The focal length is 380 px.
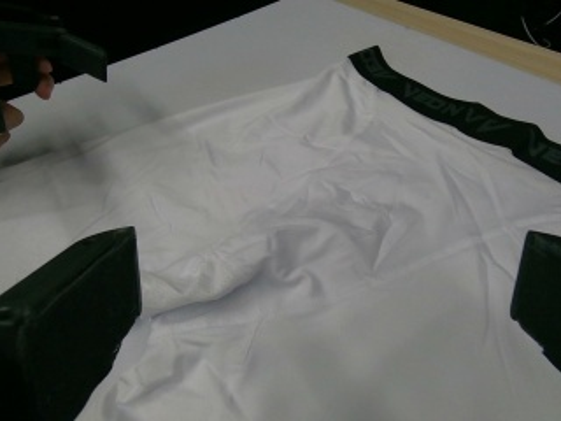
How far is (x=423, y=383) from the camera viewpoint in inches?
7.39

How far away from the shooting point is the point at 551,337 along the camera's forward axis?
0.076 m

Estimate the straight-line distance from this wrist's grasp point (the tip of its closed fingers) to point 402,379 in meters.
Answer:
0.122

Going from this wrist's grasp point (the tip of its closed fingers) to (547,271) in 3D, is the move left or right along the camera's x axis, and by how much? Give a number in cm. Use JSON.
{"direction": "right", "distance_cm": 4.4}

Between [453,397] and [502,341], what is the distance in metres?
0.042

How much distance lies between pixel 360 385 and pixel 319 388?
2.0 cm

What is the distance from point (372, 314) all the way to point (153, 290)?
0.406ft

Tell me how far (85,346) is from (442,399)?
0.578ft

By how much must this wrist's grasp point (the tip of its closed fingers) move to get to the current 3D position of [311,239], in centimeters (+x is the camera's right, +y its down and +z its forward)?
(0.9, 1.2, 13.6)

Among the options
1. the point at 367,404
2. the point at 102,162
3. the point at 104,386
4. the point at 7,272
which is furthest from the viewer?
the point at 102,162

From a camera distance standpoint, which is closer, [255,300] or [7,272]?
[255,300]

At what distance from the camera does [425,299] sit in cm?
21.7

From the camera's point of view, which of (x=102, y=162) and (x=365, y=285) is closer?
(x=365, y=285)

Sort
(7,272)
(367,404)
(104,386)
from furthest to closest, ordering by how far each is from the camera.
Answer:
(7,272)
(104,386)
(367,404)

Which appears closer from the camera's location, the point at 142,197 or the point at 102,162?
the point at 142,197

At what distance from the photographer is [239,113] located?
1.217 ft

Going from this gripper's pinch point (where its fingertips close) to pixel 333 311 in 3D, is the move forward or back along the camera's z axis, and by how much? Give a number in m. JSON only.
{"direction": "forward", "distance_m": 0.108}

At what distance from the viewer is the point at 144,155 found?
0.345 metres

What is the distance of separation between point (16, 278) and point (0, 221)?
6.9cm

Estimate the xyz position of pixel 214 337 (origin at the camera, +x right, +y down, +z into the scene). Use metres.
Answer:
(-0.037, 0.072, 0.216)

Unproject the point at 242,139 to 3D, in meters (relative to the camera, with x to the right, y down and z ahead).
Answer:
(-0.034, -0.064, 0.343)

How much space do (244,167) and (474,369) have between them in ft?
0.701

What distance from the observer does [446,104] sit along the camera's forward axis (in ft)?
1.095

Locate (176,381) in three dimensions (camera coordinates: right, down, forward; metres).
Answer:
(-0.055, 0.091, 0.203)

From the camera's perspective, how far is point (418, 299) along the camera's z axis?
0.714 feet

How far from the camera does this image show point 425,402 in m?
0.182

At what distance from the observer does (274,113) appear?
363 mm
